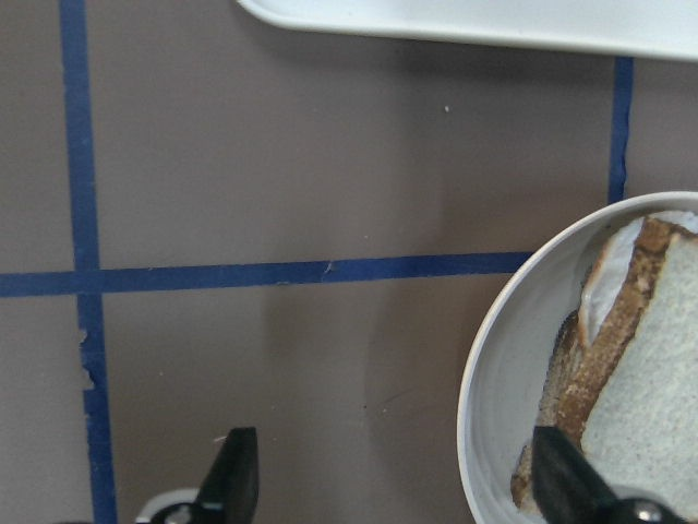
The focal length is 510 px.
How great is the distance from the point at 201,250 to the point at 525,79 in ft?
0.54

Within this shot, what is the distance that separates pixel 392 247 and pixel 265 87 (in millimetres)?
87

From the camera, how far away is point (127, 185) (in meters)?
0.21

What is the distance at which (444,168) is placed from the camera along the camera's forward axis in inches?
8.98

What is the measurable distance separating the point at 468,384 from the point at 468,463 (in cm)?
3.6

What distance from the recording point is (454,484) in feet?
0.82

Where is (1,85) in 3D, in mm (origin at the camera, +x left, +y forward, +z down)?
(137, 197, -70)

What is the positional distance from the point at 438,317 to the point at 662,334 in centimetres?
9.0

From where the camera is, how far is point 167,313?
0.22 metres

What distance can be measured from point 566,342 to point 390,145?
0.397 feet

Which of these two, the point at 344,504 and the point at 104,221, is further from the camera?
the point at 344,504

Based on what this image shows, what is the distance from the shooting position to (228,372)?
225 mm

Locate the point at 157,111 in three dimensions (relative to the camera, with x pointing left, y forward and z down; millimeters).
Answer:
(79, 207, -62)

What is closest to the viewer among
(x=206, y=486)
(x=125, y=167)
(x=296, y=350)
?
(x=206, y=486)

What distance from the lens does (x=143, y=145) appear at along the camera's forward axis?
0.681ft

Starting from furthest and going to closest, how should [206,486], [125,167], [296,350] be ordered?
[296,350] → [125,167] → [206,486]

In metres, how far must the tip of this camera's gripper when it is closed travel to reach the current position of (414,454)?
0.09

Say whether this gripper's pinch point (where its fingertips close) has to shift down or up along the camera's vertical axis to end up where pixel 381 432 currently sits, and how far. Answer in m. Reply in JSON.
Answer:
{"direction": "down", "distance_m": 0.023}

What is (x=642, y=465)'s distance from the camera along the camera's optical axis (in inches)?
8.68

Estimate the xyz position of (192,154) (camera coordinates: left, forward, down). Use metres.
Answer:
(0.066, 0.211, -0.046)

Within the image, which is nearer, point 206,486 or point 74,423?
point 206,486

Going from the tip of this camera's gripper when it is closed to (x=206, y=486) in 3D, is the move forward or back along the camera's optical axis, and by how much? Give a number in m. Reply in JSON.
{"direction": "back", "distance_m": 0.046}

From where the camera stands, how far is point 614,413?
0.692 ft

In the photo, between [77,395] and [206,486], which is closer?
[206,486]

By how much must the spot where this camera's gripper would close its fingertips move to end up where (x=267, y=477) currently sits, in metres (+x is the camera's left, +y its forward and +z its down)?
(0.035, -0.026, -0.001)

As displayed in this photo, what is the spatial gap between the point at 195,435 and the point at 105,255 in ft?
0.29

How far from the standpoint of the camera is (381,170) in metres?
0.22
